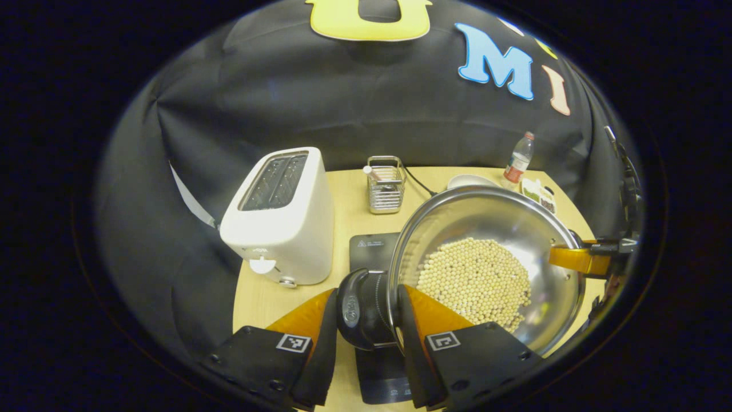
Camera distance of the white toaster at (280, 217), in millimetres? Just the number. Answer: 177
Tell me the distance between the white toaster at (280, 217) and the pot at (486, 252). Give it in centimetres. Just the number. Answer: 26.8
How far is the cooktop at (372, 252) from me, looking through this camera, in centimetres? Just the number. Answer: 28.0
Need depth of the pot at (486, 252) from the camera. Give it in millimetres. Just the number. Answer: 209
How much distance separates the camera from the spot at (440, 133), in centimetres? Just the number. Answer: 46.5
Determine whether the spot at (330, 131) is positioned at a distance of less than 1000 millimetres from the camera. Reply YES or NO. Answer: YES
